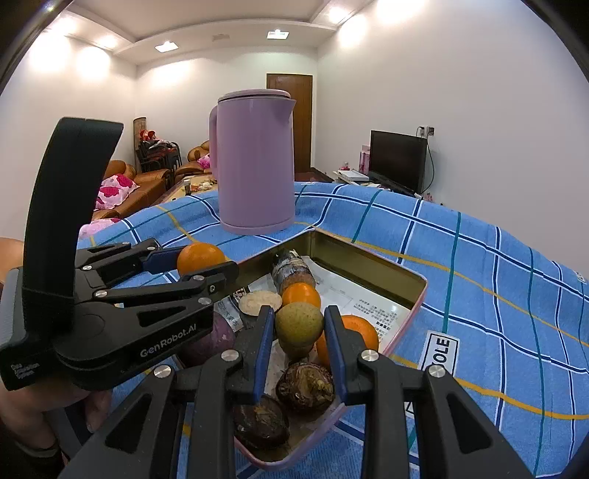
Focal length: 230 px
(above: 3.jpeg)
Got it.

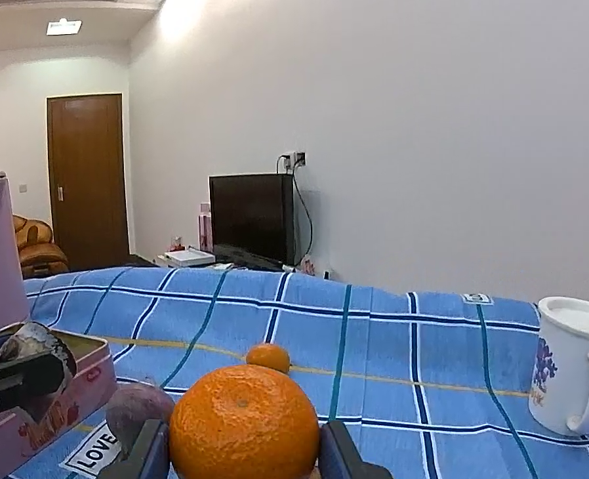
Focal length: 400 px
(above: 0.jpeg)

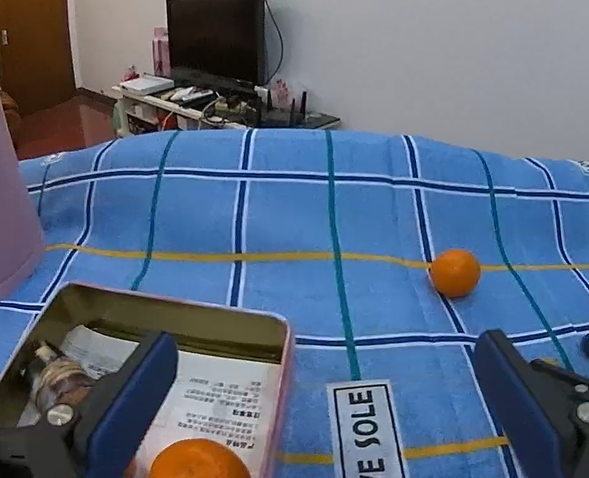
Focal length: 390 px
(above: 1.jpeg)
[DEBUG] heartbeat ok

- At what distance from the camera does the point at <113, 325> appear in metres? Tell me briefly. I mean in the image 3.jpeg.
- About 0.067 m.
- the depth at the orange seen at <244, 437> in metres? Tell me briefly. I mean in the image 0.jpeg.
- Maybe 0.095 m.
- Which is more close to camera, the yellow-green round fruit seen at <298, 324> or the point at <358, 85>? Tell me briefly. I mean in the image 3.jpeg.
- Looks like the yellow-green round fruit seen at <298, 324>.
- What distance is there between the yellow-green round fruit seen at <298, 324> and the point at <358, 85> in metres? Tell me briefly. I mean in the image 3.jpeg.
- About 3.073 m apart.
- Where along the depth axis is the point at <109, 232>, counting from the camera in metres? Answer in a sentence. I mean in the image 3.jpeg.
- That's 0.303 m.
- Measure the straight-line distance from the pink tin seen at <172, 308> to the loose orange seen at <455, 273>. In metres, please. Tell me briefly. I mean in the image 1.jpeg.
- About 0.195 m.
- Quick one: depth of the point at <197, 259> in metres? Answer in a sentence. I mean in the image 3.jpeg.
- I'd say 0.159 m.
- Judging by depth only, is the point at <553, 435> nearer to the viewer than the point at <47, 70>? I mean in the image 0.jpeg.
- Yes.
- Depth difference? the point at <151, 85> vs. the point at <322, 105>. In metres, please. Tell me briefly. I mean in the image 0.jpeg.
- Something like 1.768 m.
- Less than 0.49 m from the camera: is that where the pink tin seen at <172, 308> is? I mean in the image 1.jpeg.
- Yes.
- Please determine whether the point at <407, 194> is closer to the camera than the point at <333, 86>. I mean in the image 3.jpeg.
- Yes.
